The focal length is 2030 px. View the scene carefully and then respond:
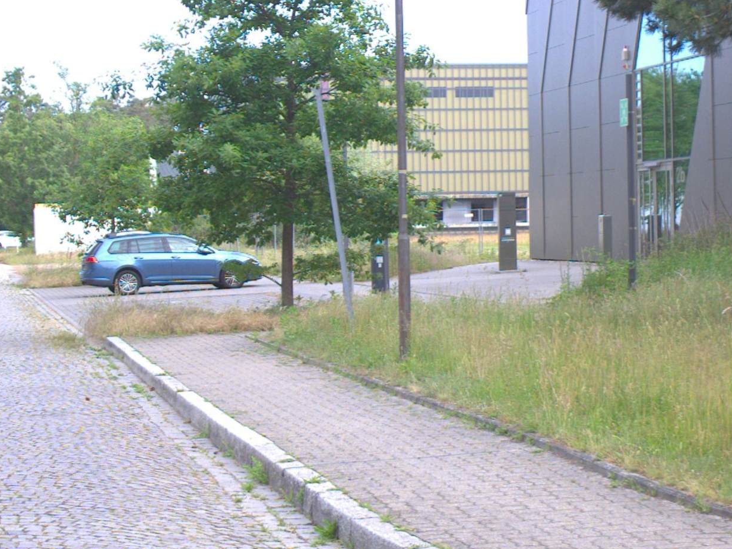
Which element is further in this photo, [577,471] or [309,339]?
[309,339]

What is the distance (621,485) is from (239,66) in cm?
1764

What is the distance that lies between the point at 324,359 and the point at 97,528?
10.5 metres

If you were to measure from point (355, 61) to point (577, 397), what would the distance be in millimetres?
15145

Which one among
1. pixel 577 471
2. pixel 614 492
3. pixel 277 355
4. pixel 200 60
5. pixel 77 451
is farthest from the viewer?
pixel 200 60

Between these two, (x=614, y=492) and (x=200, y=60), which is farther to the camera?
(x=200, y=60)

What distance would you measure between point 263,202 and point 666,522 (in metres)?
20.7

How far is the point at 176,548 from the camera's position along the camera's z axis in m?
10.3

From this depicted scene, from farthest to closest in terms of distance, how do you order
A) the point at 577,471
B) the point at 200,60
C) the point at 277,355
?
the point at 200,60
the point at 277,355
the point at 577,471

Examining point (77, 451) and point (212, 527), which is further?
point (77, 451)

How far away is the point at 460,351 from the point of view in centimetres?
1796

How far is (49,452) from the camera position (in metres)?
14.3

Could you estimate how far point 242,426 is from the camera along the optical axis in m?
15.4

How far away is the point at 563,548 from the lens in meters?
9.56

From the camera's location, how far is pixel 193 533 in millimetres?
10749

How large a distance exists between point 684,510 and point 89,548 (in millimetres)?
3026

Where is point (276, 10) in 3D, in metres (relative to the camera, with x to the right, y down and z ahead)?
(-1.32, -3.89, 30.09)

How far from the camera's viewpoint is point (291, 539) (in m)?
10.9

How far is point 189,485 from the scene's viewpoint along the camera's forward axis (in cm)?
1287

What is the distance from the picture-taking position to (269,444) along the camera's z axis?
14.0 m

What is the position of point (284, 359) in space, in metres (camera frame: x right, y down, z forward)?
(-0.89, 0.92, 22.21)

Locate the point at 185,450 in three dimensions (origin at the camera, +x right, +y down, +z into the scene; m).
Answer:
(-1.34, 1.30, 15.09)

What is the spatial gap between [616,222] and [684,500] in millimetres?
41945
